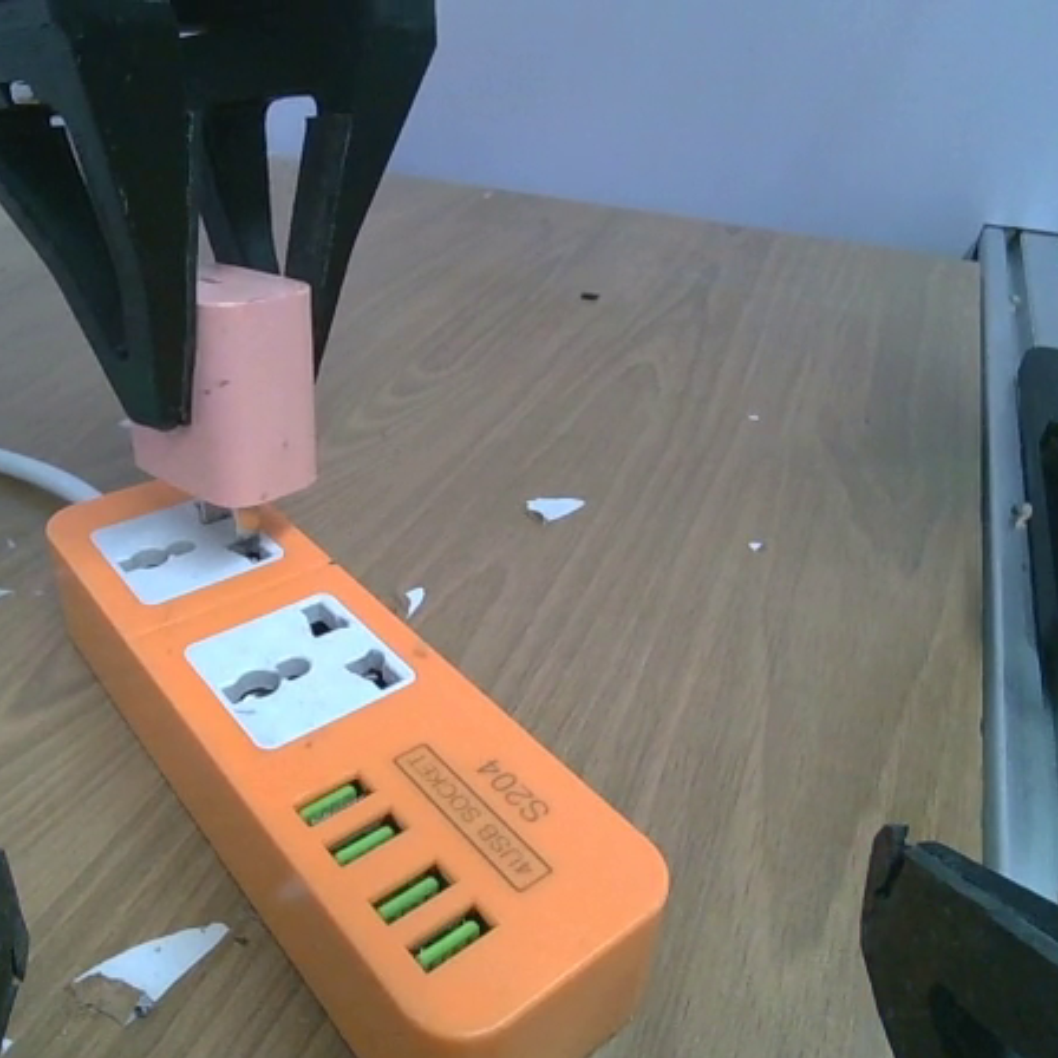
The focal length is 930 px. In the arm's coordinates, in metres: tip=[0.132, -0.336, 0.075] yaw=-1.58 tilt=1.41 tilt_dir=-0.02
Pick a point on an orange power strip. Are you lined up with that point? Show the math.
Orange power strip: pixel (459, 898)
Where the gripper would land if it went straight down: below the picture
Gap right in the picture ≈ 0.003 m
Gap up in the picture ≈ 0.027 m
Picture right, in the arm's axes = (cos(yaw), sin(yaw)) = (cos(-1.58), sin(-1.58)) = (-0.009, -1.000)
Picture up, in the arm's axes = (-sin(yaw), cos(yaw)) = (1.000, -0.009)
Move = gap right × picture right + gap up × picture up = 0.003 × (-0.009, -1.000) + 0.027 × (1.000, -0.009) = (0.027, -0.003) m
New position = tip + move = (0.132, -0.336) + (0.027, -0.003) = (0.159, -0.339) m
Distance to move = √(0.027² + (-0.003)²) = 0.027 m
Lined up (within 0.02 m)? 0.027 ≥ 0.02, so no
